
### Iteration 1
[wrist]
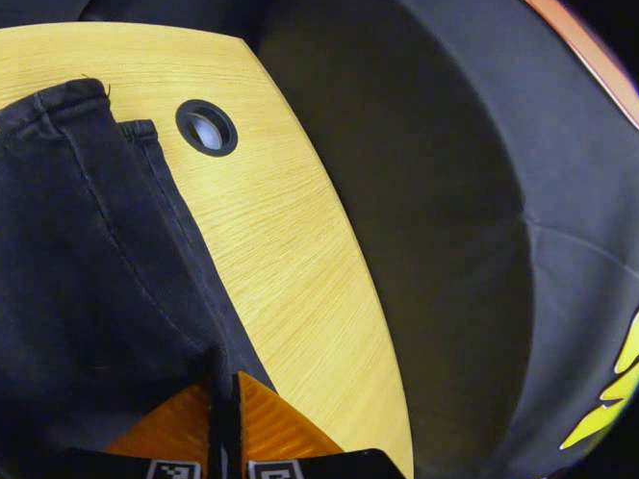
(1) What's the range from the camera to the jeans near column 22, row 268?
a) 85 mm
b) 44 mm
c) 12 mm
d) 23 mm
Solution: a) 85 mm
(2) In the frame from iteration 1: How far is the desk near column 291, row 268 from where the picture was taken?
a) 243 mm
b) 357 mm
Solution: a) 243 mm

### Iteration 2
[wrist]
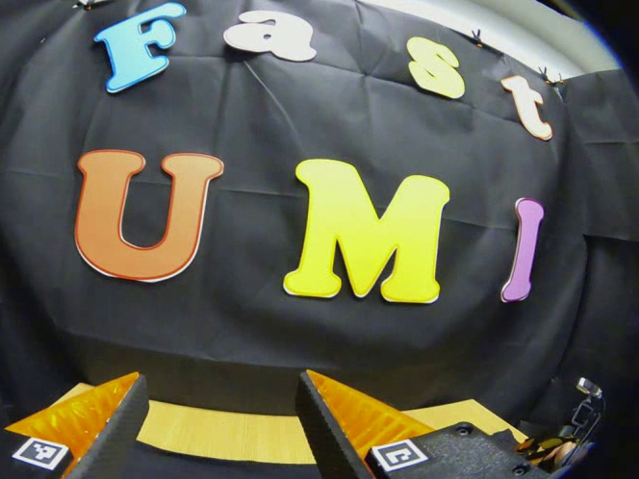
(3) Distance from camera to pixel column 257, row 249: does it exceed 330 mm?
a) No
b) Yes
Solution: b) Yes
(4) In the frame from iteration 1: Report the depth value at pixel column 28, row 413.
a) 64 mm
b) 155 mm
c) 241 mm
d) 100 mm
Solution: a) 64 mm
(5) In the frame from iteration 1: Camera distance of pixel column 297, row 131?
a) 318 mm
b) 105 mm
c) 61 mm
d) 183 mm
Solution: a) 318 mm
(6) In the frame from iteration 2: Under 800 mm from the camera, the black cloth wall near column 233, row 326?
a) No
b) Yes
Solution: b) Yes
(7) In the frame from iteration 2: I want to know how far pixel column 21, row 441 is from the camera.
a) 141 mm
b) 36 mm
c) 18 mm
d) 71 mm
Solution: b) 36 mm
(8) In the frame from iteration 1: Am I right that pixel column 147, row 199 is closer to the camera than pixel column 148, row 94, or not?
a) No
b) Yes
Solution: b) Yes
